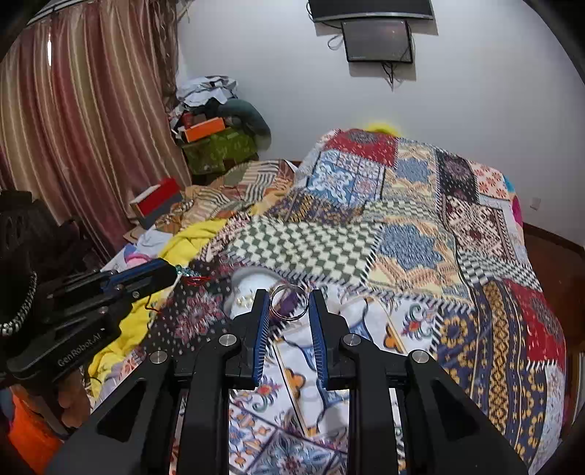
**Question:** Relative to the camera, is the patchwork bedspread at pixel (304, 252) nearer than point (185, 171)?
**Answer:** yes

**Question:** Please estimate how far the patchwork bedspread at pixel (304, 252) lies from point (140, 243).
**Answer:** ~740 mm

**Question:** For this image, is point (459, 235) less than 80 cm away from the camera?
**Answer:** yes

